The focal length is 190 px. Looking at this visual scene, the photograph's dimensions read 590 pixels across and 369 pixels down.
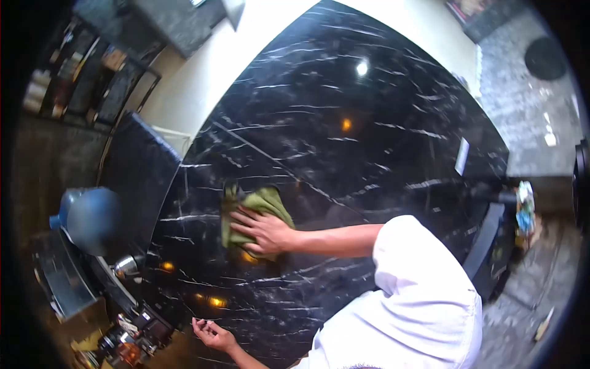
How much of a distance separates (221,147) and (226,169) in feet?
0.23

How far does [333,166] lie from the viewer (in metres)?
0.54

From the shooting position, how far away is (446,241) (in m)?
0.53

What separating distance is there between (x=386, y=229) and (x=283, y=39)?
67.5cm

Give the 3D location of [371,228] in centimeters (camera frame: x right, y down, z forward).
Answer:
(18.6, 10.6, 46.1)

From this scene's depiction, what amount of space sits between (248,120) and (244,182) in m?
0.19

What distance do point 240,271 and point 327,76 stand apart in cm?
68.4

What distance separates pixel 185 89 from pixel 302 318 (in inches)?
76.89

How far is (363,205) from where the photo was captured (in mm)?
535

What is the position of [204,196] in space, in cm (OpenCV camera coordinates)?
(-30.5, 2.7, 54.8)

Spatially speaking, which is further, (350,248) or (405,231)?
(350,248)

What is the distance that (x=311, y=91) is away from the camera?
0.53m

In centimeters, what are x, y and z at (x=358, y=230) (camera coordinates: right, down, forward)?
(14.8, 10.8, 45.8)

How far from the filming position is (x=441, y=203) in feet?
1.73

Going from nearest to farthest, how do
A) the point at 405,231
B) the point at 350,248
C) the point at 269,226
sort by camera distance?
the point at 405,231
the point at 350,248
the point at 269,226

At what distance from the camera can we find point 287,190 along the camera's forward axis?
538 mm

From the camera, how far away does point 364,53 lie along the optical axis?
1.727 ft

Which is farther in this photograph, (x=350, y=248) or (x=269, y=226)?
(x=269, y=226)

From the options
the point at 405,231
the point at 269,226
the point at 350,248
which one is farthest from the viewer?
the point at 269,226

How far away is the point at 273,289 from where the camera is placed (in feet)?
1.78

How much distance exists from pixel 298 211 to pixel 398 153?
357mm

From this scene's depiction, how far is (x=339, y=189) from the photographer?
1.752 feet

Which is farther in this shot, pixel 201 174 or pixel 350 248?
pixel 201 174
